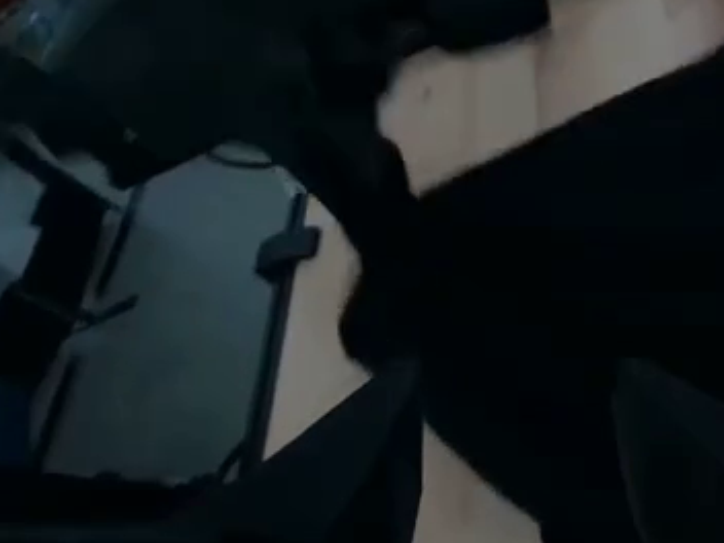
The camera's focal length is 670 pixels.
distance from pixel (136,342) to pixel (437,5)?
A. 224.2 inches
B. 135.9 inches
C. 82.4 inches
C
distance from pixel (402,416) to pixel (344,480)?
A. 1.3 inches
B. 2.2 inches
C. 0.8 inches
C
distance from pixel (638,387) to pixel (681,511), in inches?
0.7 inches
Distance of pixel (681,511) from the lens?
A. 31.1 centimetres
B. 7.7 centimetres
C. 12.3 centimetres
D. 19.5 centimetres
B
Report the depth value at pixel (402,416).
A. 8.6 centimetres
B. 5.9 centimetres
A
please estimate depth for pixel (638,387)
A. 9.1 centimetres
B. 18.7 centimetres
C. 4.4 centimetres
A
